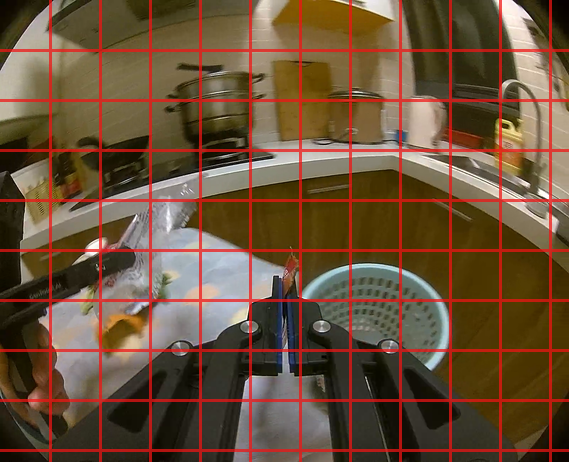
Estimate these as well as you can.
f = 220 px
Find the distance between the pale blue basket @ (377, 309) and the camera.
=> 0.448 m
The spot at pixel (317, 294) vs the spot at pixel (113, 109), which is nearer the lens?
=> the spot at pixel (317, 294)
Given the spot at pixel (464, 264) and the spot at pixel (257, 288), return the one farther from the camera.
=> the spot at pixel (464, 264)
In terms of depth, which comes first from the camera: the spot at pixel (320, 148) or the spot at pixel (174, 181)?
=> the spot at pixel (174, 181)
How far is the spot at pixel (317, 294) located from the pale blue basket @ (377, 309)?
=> 0.175 m
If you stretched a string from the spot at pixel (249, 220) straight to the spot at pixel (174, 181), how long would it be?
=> 0.230 m
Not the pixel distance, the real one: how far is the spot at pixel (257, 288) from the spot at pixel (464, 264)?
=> 0.543 m
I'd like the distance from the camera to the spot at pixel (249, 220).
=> 0.603 m
